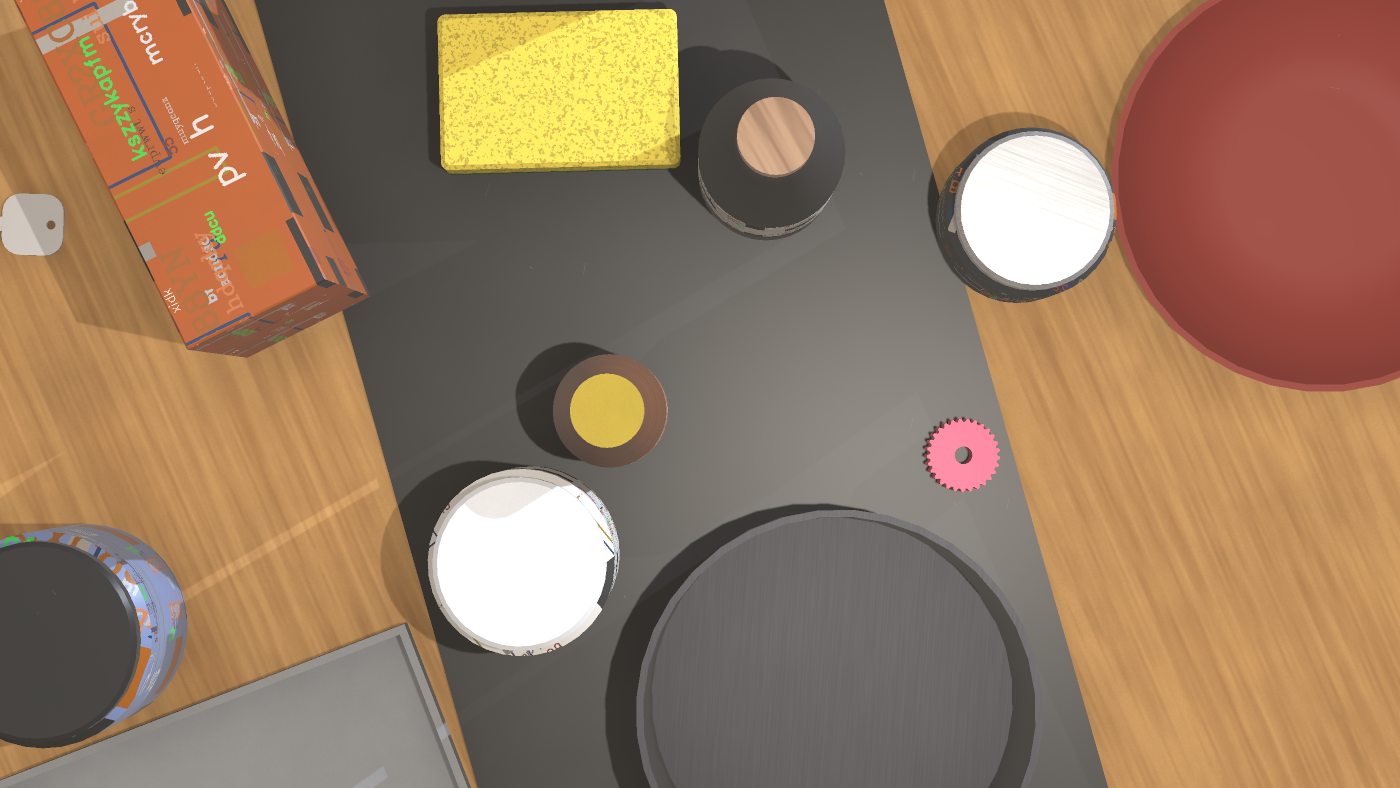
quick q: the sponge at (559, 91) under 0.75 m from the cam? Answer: No
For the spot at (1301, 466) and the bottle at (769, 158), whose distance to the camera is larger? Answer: The farther one is the spot at (1301, 466).
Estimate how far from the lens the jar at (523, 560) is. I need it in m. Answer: Approximately 1.65 m.
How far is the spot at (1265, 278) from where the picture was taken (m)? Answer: About 1.78 m.
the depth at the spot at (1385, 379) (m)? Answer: 1.74 m, roughly.
